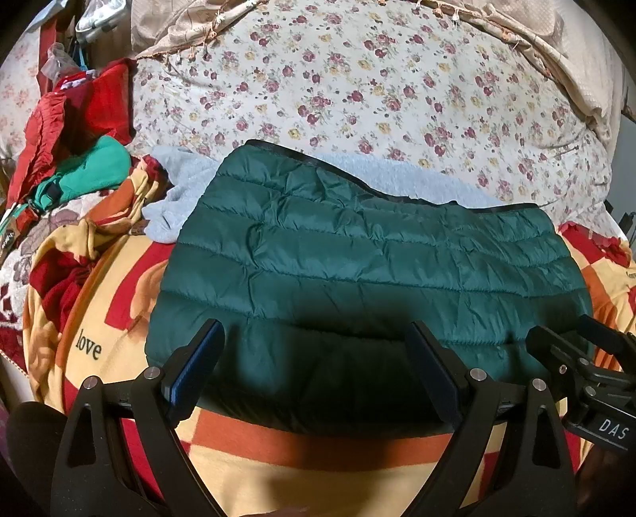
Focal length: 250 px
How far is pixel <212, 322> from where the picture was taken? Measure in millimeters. 104 mm
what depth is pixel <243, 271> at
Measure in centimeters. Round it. 16 cm
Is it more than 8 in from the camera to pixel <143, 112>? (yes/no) Yes
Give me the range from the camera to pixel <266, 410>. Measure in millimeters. 122 mm
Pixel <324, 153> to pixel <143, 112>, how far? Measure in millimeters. 527 mm
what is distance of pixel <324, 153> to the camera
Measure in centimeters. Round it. 43 cm
